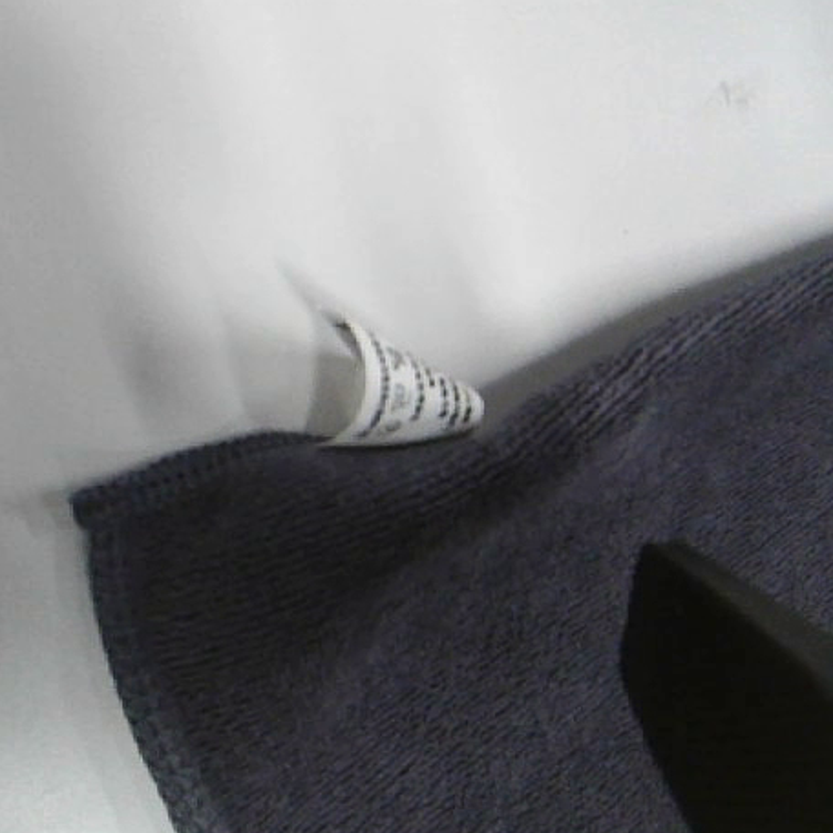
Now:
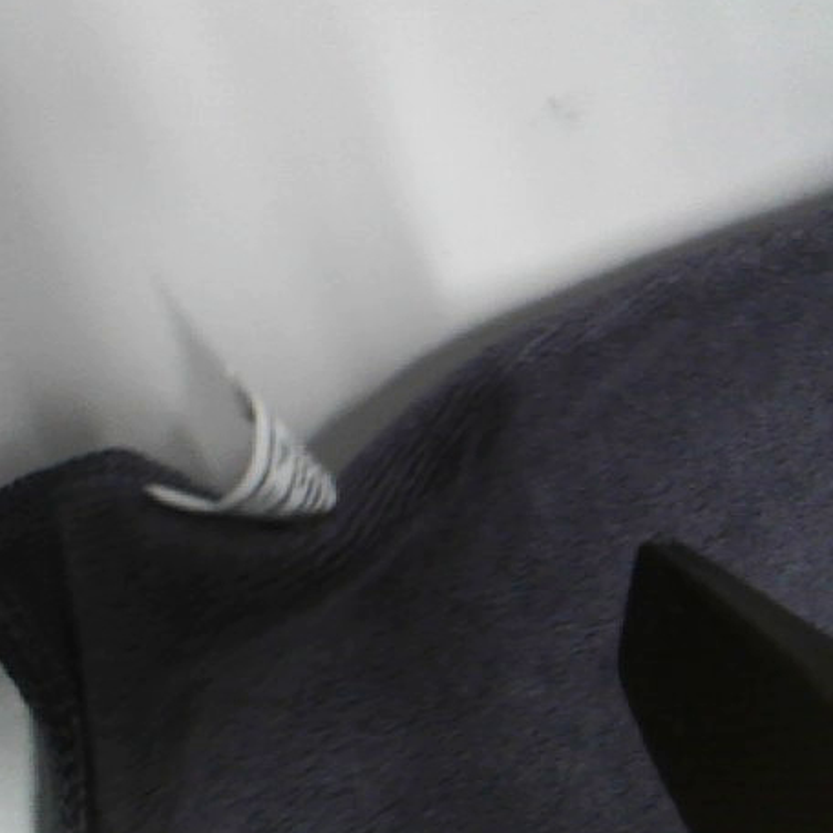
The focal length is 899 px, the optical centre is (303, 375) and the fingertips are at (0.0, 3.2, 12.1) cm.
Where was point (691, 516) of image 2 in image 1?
out of view
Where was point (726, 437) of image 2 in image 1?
out of view
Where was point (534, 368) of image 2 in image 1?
[716, 342]
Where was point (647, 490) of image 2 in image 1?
[814, 470]
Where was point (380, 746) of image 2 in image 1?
[564, 697]
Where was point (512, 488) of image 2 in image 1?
[691, 462]
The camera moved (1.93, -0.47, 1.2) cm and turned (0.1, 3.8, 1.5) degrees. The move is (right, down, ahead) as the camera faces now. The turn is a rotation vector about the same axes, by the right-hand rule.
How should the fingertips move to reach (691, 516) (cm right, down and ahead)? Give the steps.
Match in image 1: out of view, so can't triangulate
Estimated depth ≈ 17.2 cm
Right of the camera = (x - centre x) * depth / focal length = (691 - 303) * 17.2 / 899 = 7.4 cm
Down from the camera = (y - centre y) * depth / focal length = (516 - 375) * 17.2 / 899 = 2.7 cm
From the fingertips = (right, down, depth) - fingertips = (7.4, 2.7, 17.2) - (0.0, 3.2, 12.1) = (7.4, -0.5, 5.1) cm
If I closed now, would that point be between the fingertips? no
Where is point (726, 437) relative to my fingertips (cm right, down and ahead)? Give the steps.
Match in image 1: out of view, so can't triangulate
Estimated depth ≈ 17.6 cm
Right of the camera = (x - centre x) * depth / focal length = (726 - 303) * 17.6 / 899 = 8.3 cm
Down from the camera = (y - centre y) * depth / focal length = (437 - 375) * 17.6 / 899 = 1.2 cm
From the fingertips = (right, down, depth) - fingertips = (8.3, 1.2, 17.6) - (0.0, 3.2, 12.1) = (8.3, -2.0, 5.5) cm
If I closed now, would that point be between the fingertips? no
